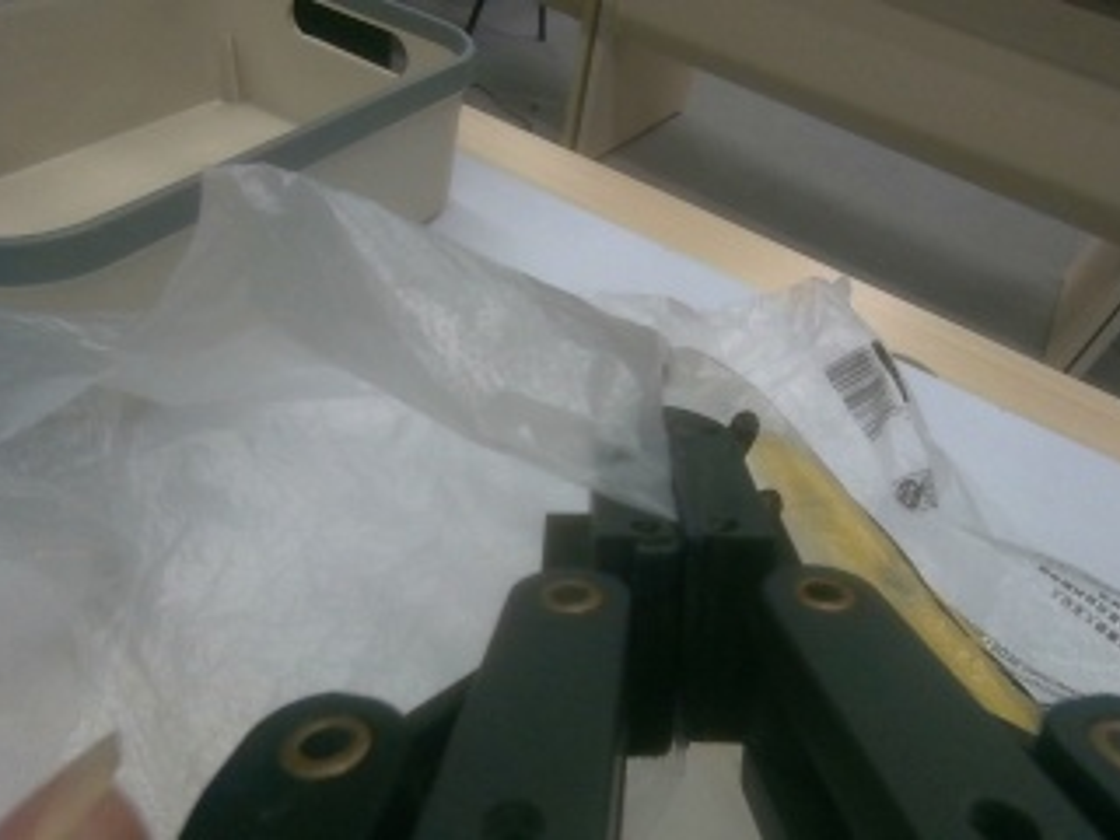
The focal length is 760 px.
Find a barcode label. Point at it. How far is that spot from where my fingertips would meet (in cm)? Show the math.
Where the fingertips would meet: at (647, 465), depth: about 11.2 cm
Barcode label: at (859, 376), depth: about 31.7 cm
Ahead = object depth - fingertip depth = 31.7 - 11.2 = 20.5 cm
Right of the fingertips: about 10.5 cm
Down from the fingertips: about -2.5 cm
Total distance = sqrt(ahead^2 + right^2 + down^2) = sqrt(20.5^2 + 10.5^2 + (-2.5)^2) = 23.2 cm
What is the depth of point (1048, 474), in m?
0.366
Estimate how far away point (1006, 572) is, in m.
0.269
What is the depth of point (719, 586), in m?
0.077
